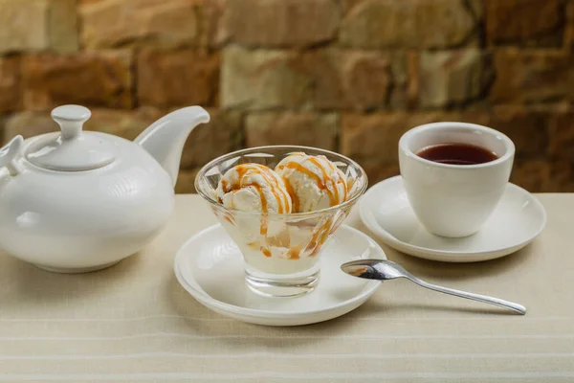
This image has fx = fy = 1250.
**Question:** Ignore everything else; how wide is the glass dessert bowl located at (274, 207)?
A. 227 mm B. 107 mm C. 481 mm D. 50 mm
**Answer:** B

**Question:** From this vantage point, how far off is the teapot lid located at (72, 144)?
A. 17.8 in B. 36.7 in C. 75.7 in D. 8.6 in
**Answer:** B

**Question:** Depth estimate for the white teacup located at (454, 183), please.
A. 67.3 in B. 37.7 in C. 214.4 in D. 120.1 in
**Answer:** B

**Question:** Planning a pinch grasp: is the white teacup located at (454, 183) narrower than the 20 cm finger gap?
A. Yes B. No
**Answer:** A

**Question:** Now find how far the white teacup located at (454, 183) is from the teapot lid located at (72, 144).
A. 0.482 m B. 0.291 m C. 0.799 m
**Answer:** B

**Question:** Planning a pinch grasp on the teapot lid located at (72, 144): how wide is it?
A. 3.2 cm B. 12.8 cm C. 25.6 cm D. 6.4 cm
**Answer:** D

